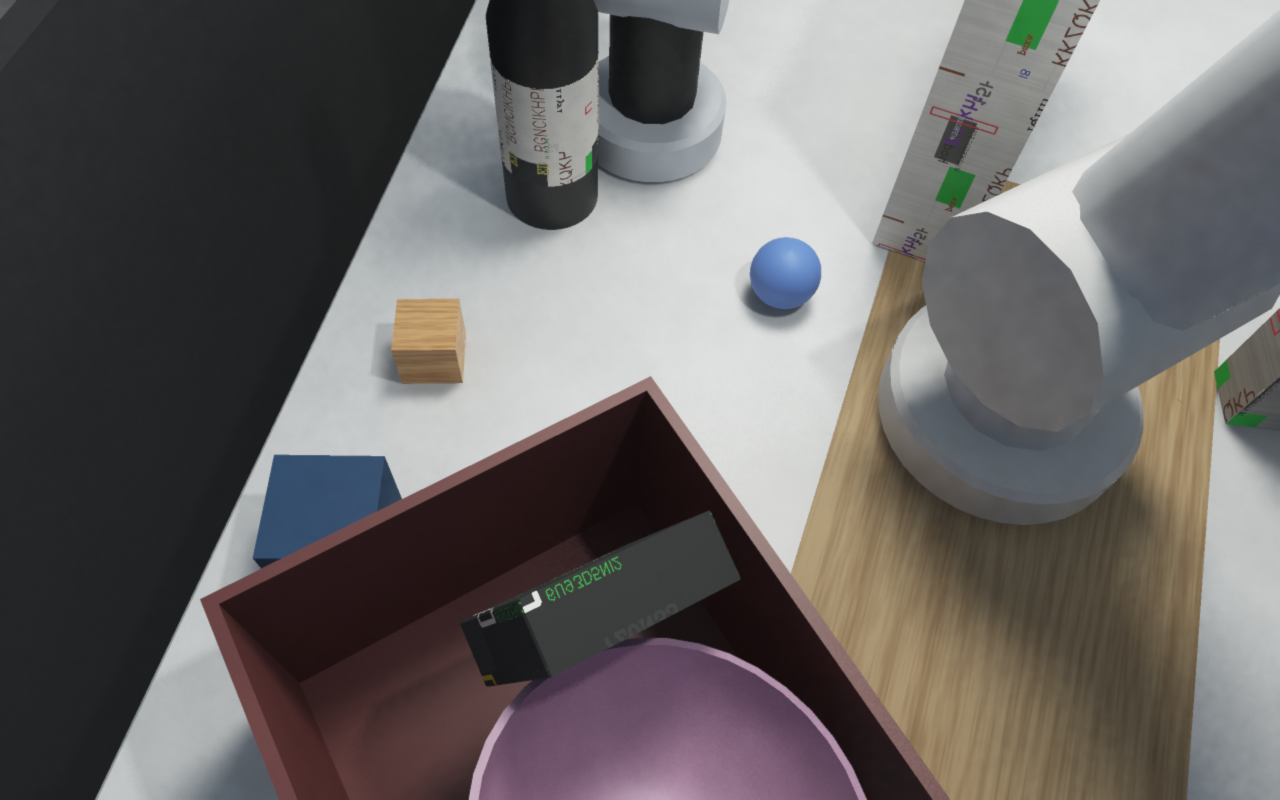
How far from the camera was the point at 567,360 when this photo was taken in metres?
0.571

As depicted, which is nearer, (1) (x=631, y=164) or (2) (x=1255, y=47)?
(2) (x=1255, y=47)

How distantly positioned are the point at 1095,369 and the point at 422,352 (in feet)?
1.094

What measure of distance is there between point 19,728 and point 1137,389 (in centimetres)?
68.4

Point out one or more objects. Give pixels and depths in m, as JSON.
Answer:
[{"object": "box", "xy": [599, 603], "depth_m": 0.330}, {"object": "ball", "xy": [785, 272], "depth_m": 0.562}]

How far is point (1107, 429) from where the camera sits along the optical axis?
0.520 m

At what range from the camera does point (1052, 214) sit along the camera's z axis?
1.307ft

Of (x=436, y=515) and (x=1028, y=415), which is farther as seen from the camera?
(x=1028, y=415)

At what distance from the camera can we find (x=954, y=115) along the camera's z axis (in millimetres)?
521

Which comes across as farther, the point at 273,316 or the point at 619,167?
the point at 273,316

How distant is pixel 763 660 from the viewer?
44.6 centimetres

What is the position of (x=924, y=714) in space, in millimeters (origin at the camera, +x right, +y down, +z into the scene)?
(139, 154, 474)

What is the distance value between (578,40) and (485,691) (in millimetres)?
332

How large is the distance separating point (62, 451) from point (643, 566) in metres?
0.416

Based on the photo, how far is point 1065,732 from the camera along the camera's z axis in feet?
1.551

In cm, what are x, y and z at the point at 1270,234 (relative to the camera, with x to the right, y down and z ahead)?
(21.3, -5.6, 32.9)

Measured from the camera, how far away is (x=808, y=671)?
39.8 centimetres

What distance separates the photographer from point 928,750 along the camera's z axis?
466 millimetres
